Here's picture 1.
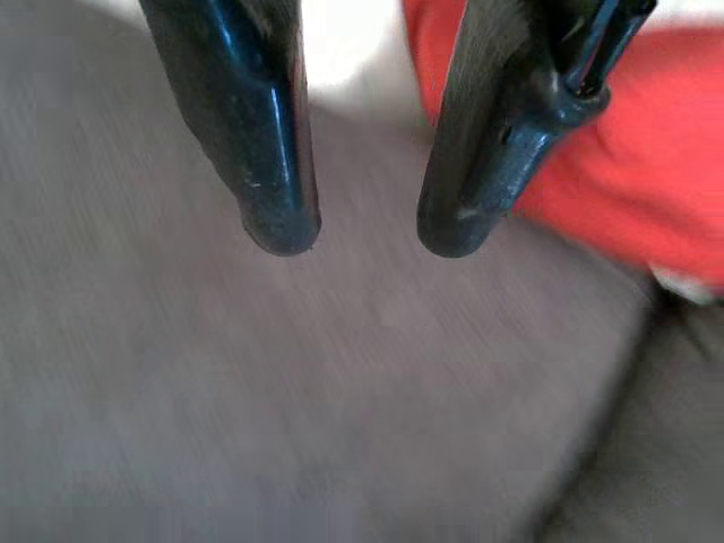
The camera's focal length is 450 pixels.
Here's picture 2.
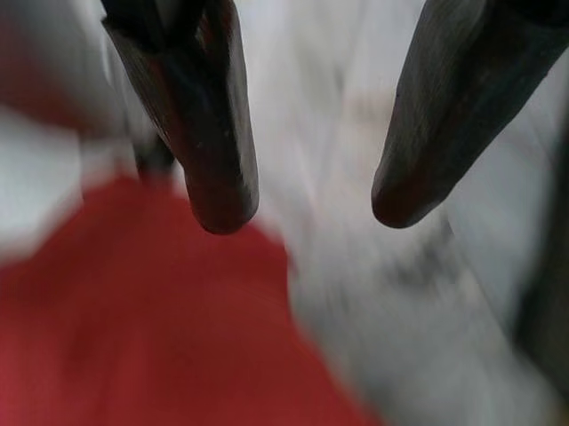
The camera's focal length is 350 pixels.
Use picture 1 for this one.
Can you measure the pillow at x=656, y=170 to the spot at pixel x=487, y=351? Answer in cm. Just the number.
14
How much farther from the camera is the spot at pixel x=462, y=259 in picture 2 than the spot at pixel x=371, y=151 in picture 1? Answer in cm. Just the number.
46
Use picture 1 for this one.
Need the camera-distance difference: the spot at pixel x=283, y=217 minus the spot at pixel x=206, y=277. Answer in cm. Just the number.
-15
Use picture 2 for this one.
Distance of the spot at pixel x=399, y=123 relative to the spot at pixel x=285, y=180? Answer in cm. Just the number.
57
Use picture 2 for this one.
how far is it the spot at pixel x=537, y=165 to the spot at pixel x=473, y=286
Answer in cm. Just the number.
33
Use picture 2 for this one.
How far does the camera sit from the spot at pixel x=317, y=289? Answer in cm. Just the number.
66
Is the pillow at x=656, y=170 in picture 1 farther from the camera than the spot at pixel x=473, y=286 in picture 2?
No
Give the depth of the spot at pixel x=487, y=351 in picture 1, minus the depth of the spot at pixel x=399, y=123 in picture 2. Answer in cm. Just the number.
20
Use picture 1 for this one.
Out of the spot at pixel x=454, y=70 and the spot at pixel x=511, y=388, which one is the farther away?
spot at pixel x=511, y=388
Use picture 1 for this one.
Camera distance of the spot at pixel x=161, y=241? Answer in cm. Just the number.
22
